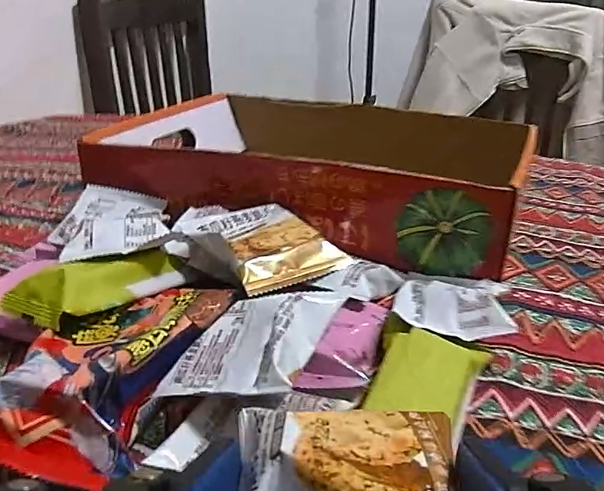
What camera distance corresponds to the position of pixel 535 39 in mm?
1147

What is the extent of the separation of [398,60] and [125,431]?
6.066 feet

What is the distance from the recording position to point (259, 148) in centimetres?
60.4

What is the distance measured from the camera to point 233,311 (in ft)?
0.805

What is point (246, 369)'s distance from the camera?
211mm

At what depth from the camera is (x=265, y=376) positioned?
0.203 metres

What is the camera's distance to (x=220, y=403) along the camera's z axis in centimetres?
20.1

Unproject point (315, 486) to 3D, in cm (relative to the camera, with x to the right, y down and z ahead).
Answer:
(0.2, 5.1, 11.3)

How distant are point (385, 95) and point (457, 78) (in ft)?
2.236

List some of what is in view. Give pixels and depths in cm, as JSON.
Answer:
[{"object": "box", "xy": [316, 198], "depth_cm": 35.4}, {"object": "green packet", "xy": [425, 366], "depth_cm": 23.2}]

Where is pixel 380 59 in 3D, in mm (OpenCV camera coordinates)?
(255, -634, 1857)

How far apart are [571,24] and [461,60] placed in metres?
0.270

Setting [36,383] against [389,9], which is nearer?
[36,383]

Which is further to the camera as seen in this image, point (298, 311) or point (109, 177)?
point (109, 177)

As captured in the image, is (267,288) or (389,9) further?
(389,9)

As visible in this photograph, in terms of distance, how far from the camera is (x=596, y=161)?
3.776 feet

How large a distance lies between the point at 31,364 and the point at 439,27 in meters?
1.253

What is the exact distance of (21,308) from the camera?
248 millimetres
